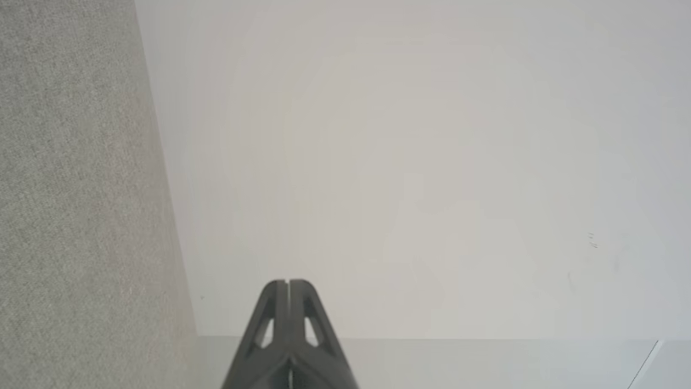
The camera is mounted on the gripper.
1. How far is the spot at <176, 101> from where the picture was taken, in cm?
It's 48.8 cm away.
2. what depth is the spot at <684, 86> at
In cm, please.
The depth is 51.0 cm.
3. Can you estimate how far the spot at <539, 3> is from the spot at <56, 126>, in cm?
I get 46.0 cm.
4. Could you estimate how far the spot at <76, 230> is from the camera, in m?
I'd say 0.222 m.
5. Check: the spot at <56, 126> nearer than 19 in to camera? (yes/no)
yes
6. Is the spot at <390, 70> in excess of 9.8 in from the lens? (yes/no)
yes
